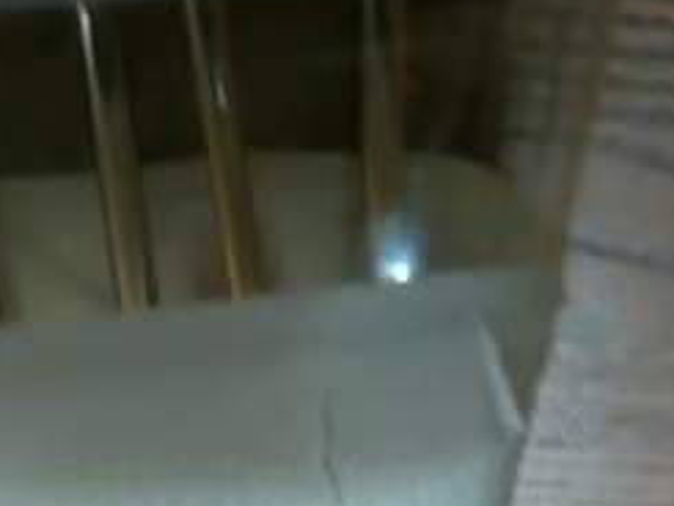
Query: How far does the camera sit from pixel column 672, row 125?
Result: The depth is 9.6 centimeters.
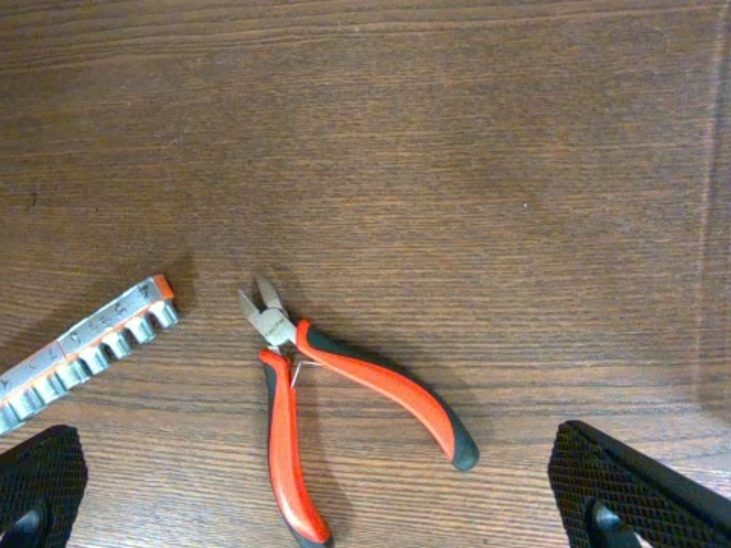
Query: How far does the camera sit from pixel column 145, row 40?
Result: The depth is 23.3 centimeters.
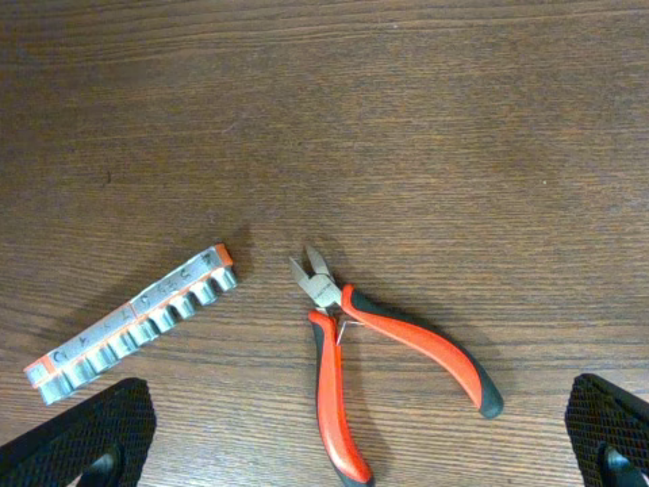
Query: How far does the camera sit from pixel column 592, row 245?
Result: The depth is 17.7 centimeters.
